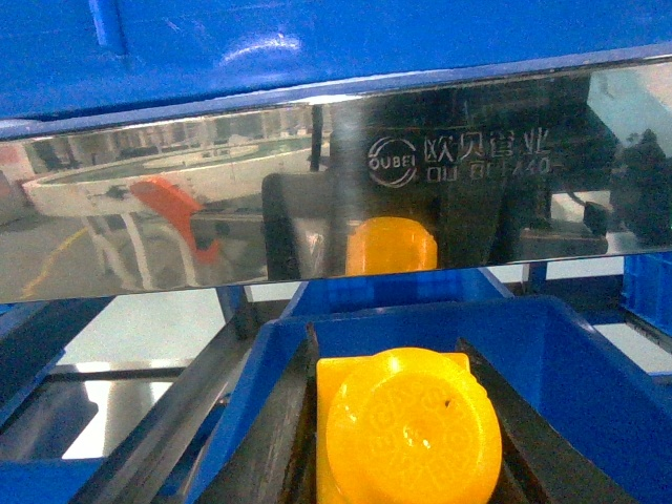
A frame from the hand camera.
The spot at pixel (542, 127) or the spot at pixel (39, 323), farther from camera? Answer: spot at pixel (39, 323)
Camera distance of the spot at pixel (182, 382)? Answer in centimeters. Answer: 69.6
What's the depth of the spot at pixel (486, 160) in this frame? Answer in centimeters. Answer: 13.1
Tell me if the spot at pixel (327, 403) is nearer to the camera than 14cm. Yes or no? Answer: yes
